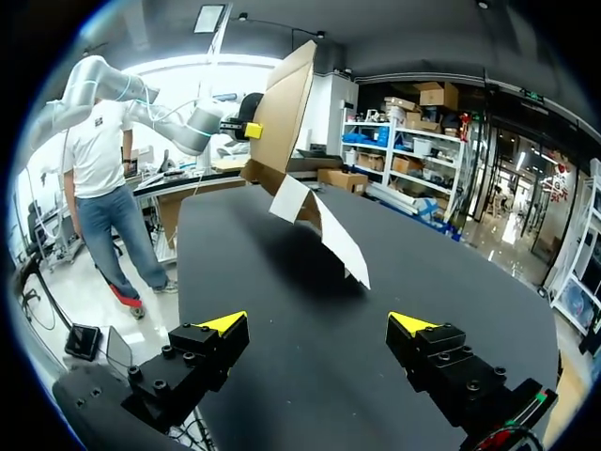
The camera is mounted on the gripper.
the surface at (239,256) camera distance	36 cm
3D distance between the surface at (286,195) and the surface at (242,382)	21 cm
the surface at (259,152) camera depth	29 cm
